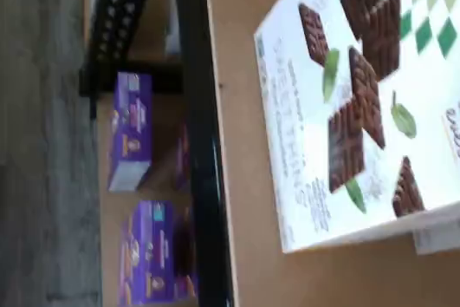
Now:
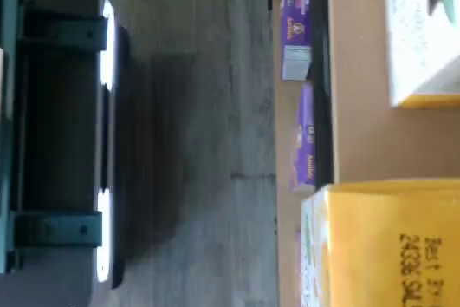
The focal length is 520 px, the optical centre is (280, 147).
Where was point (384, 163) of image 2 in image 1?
[282, 306]
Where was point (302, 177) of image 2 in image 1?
[139, 296]
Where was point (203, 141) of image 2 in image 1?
[13, 262]
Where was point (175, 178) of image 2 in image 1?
out of view
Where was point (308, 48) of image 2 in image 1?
[144, 164]
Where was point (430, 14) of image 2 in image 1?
[331, 191]
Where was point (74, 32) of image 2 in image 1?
out of view
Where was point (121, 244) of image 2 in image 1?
out of view
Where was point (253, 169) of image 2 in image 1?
[73, 289]
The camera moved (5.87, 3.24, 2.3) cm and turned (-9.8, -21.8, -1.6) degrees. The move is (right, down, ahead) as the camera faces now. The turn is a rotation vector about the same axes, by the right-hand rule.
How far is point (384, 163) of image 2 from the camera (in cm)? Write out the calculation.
Match in image 1: (282, 306)
Lens distortion: small
Without the rotation = (282, 306) rotated by (9.8, 21.8, 1.6) degrees = (483, 223)
Parallax in x = 483 - 384 = 99 px
Pixels from centre = 483 - 280 = 203 px
Depth = (focal length * move right - pixels from centre * move ahead) / parallax = (520 * 5.87 - 203 * 2.3) / 99 = (3052.4 - 466.9) / 99 = 2585.5 / 99 = 26.1 cm
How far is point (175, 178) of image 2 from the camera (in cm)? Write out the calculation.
Match in image 1: out of view, so can't triangulate
Depth by eye ~ 97.2 cm
